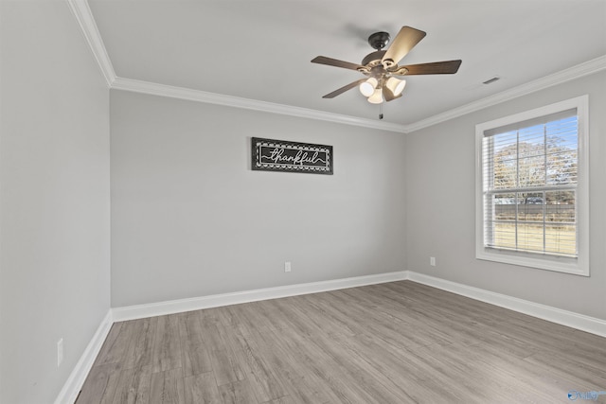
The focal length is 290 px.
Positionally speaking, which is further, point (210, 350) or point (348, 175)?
point (348, 175)

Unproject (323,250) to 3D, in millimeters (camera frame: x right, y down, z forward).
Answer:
(293, 695, 4230)

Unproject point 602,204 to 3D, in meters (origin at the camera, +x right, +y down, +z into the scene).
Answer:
(2.79, 0.03, 2.73)

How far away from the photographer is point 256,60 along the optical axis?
2.74 metres

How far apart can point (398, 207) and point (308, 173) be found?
1.74 m

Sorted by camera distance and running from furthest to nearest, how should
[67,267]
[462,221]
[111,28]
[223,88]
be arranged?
[462,221] > [223,88] > [111,28] > [67,267]

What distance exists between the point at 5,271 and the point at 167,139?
2.44 metres

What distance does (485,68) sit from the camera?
289 centimetres

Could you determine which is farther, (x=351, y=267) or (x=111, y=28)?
(x=351, y=267)

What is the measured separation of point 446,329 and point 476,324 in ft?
1.31

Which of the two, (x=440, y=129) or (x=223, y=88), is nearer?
(x=223, y=88)

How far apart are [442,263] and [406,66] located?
308cm

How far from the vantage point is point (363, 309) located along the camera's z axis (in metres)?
3.43

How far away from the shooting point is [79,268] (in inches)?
80.0

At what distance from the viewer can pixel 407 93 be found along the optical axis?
350 centimetres

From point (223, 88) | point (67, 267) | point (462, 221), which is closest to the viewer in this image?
point (67, 267)

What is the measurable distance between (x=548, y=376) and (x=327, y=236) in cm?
270

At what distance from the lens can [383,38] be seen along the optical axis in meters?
2.31

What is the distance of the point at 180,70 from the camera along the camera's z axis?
9.60ft

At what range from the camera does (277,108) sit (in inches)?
154

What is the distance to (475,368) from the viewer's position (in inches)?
86.0

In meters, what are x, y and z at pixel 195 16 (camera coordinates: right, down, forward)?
(-0.78, -1.34, 2.13)

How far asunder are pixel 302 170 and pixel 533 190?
2.73m
